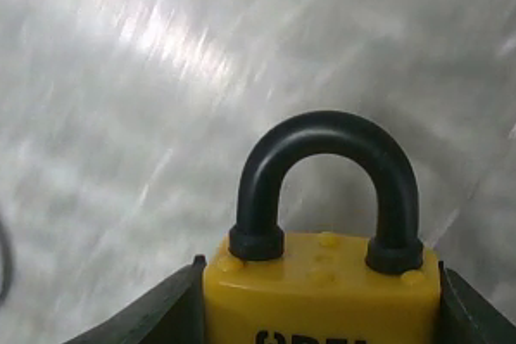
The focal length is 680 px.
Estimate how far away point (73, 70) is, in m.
0.160
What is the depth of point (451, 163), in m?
0.160
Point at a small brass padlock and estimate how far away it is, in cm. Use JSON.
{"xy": [320, 318], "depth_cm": 12.2}
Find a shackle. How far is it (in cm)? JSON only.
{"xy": [351, 137], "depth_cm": 12.0}
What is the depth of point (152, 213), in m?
0.173
